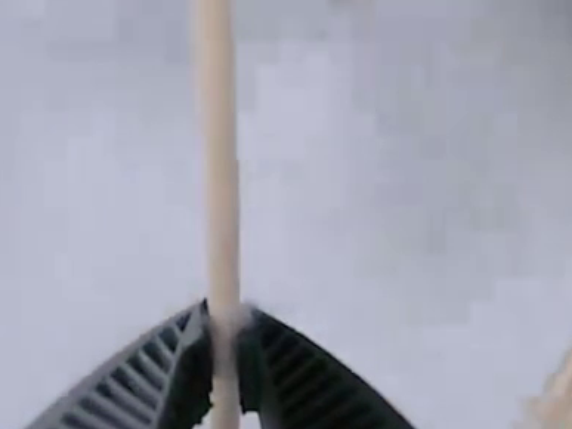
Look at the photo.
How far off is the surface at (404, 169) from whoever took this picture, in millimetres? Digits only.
281
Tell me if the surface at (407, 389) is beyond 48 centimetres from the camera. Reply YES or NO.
NO
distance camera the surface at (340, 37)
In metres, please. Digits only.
0.282
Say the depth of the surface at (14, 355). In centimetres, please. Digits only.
37.1
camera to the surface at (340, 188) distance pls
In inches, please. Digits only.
11.5
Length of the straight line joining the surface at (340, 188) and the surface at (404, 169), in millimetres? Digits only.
29
